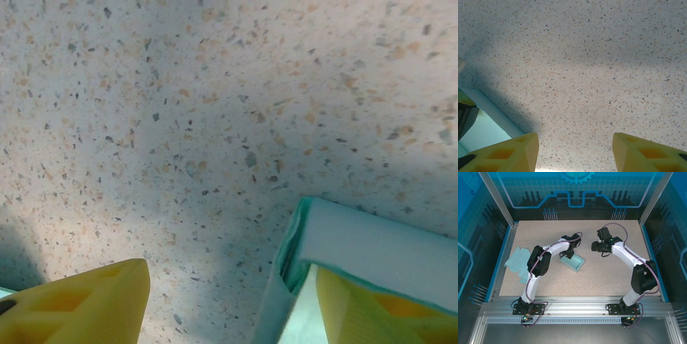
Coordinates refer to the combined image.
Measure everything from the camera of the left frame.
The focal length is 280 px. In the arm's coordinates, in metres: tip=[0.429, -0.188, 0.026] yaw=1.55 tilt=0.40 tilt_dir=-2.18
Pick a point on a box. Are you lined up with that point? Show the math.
Box: at (358, 251)
Where the gripper would land: (245, 254)
Offset right in the picture ≈ 0.036 m
Offset up in the picture ≈ 0.018 m
Picture right, in the arm's axes = (cos(yaw), sin(yaw)) = (cos(1.55), sin(1.55)) = (0.021, 1.000)
Picture up, in the arm's axes = (-sin(yaw), cos(yaw)) = (-1.000, 0.021)
Move = offset right × picture right + offset up × picture up = 0.036 × (0.021, 1.000) + 0.018 × (-1.000, 0.021) = (-0.017, 0.036) m
Goal = tip + move = (0.429, -0.188) + (-0.017, 0.036) = (0.412, -0.152) m
Distance to move = √((-0.017)² + 0.036²) = 0.040 m
Lined up (within 0.02 m)? 0.040 ≥ 0.02, so no
